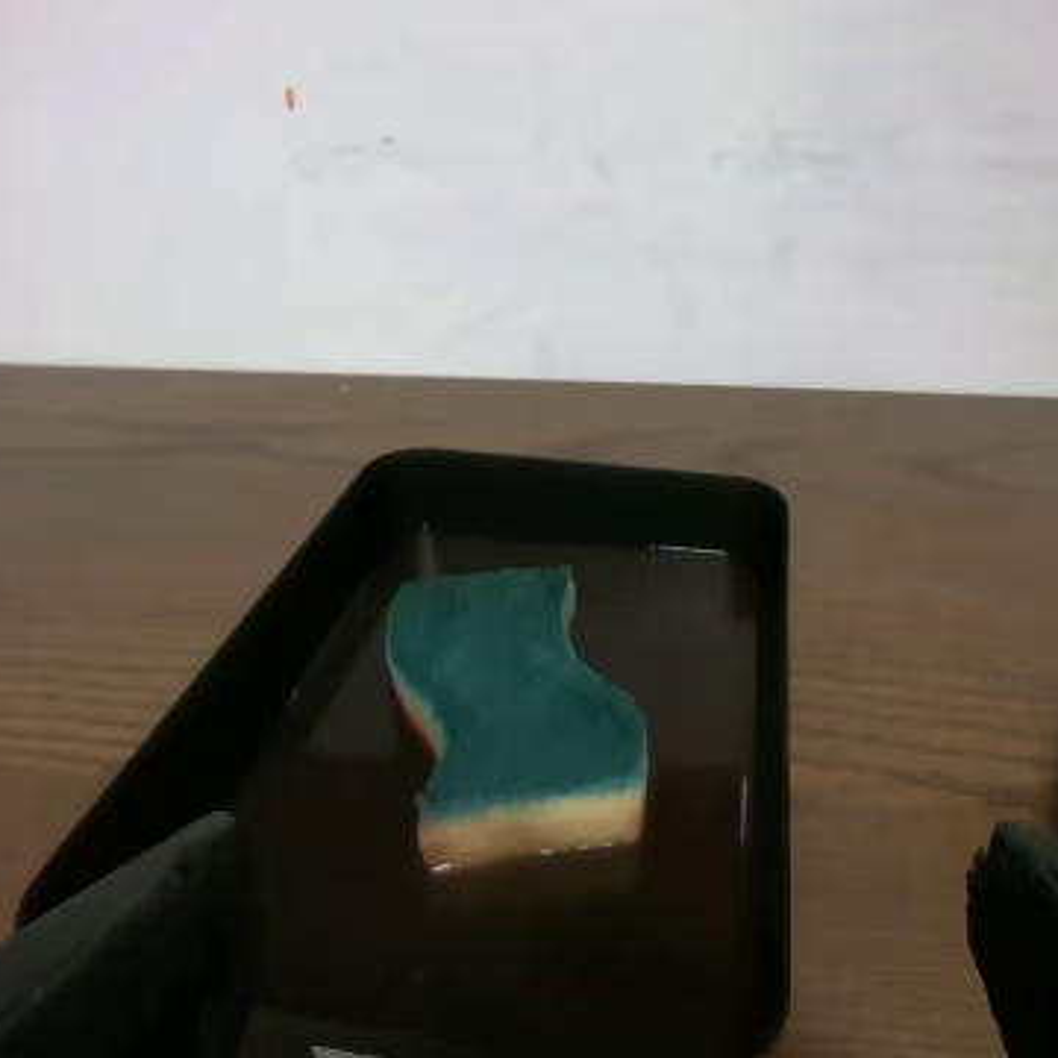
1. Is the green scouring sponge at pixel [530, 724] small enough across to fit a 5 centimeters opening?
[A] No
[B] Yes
[A] No
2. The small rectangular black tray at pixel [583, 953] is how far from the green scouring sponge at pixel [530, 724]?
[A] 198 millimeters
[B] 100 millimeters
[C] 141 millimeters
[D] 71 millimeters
[D] 71 millimeters
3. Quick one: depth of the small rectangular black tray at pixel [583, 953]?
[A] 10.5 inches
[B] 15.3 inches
[A] 10.5 inches
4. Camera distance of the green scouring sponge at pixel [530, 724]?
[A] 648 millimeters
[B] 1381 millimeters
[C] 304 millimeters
[C] 304 millimeters
